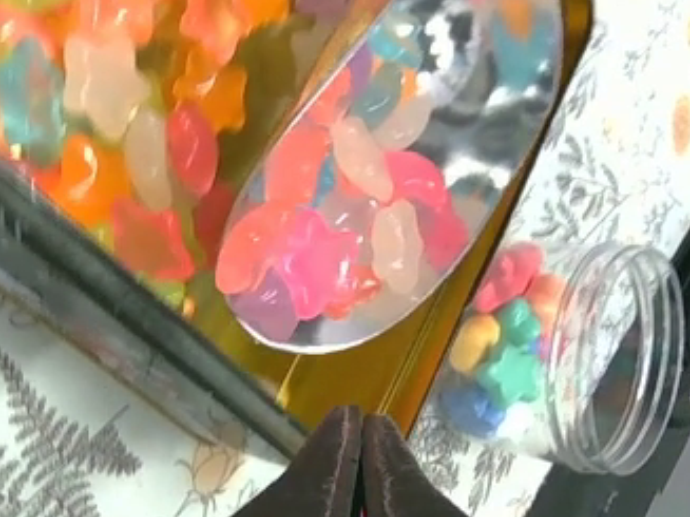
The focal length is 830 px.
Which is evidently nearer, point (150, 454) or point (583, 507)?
point (150, 454)

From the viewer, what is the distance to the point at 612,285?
29.8cm

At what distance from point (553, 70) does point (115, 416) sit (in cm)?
13.7

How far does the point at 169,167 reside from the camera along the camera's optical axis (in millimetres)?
189

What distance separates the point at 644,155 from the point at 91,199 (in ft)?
1.14

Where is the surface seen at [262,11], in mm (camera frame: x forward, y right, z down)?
(213, -20, -61)

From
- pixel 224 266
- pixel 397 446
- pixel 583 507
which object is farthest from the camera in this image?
pixel 583 507

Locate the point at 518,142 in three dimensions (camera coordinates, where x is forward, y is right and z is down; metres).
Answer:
(0.206, 0.043, -0.028)

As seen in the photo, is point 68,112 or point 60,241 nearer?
point 60,241

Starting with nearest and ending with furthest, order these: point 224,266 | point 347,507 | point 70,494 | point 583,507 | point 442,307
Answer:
1. point 347,507
2. point 224,266
3. point 70,494
4. point 442,307
5. point 583,507

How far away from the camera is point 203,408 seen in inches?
7.17

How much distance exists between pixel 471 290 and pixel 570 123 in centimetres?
18.0

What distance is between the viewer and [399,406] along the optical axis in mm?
211

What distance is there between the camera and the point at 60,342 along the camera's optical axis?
187 millimetres

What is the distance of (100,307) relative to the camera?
0.480ft

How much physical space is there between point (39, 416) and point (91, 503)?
27 millimetres

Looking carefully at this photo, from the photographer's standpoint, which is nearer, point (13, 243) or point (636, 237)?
point (13, 243)

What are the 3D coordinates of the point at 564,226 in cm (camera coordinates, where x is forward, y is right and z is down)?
(37.5, 10.0, -1.4)

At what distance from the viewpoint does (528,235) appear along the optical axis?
350 mm

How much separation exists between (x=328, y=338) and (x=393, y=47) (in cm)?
6.3

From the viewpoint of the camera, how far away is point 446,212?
19.3 cm

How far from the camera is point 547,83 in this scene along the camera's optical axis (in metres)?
0.21

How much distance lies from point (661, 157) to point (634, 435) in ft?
0.69
